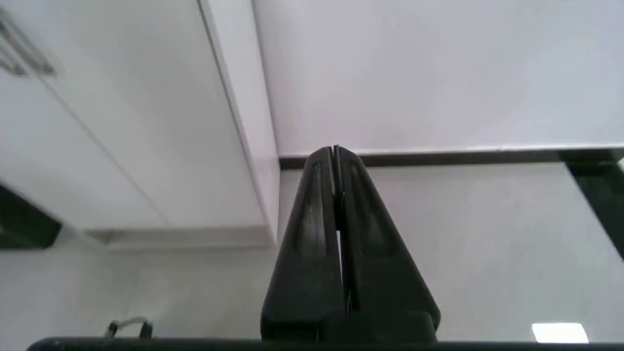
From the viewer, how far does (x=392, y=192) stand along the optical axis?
996mm

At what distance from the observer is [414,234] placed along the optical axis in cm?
91.8

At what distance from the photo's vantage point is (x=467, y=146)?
42.42 inches

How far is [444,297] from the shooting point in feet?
2.719

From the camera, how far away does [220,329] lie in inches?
31.81
